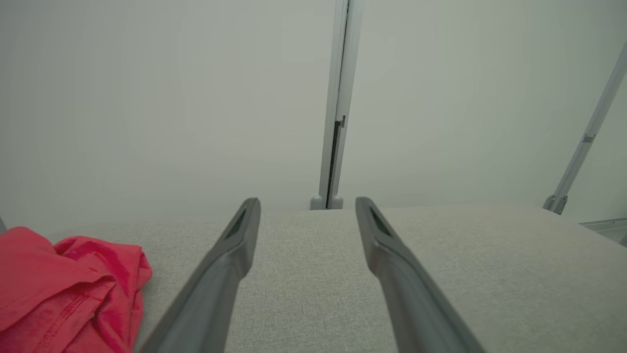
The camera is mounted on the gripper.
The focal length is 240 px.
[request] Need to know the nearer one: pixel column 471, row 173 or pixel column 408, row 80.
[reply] Pixel column 408, row 80
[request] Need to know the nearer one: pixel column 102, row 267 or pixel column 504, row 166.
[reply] Pixel column 102, row 267
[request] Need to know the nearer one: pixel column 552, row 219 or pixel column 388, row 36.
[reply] Pixel column 552, row 219
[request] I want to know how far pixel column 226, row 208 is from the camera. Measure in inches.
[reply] 29.4 inches
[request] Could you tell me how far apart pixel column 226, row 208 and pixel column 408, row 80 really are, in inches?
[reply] 26.1 inches
